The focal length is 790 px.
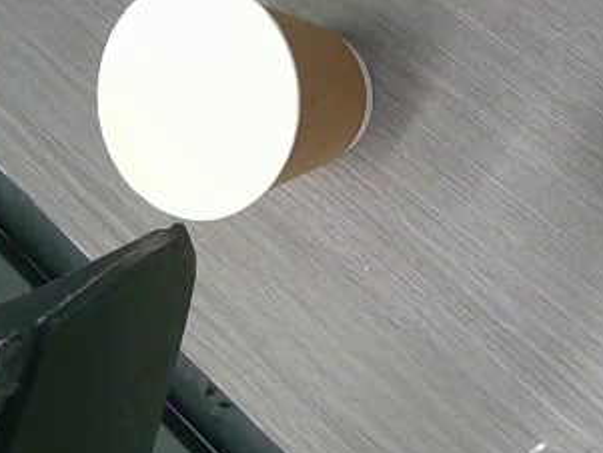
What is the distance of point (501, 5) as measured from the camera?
31.8 cm

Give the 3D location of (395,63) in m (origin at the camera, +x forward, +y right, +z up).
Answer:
(0.346, 0.042, 0.073)

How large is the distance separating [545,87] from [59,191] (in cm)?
27.9

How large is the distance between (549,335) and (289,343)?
131 millimetres

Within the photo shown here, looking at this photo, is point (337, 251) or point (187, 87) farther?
point (337, 251)

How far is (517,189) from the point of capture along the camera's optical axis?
1.074 ft

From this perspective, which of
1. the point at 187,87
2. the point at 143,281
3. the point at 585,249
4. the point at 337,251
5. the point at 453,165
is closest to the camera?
the point at 143,281

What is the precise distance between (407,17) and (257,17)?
0.094m

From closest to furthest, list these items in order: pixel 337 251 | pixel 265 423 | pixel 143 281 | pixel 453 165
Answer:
pixel 143 281
pixel 453 165
pixel 337 251
pixel 265 423

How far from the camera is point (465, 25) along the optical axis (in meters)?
0.327

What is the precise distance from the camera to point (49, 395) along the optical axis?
0.338ft

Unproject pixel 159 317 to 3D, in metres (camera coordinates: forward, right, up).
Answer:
(0.139, -0.023, -0.015)

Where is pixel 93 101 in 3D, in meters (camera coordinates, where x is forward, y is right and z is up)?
(0.438, -0.110, 0.068)

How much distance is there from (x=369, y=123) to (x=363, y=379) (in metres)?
0.122

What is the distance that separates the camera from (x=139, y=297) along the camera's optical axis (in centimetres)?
13.0

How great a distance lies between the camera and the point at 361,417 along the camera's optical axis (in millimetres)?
384

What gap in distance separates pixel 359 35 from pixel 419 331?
139 mm

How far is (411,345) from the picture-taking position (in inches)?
14.37

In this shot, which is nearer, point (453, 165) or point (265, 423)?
point (453, 165)

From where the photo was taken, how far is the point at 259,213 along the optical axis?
0.395 meters

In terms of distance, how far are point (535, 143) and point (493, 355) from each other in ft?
0.316

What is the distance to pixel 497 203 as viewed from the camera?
0.333 metres
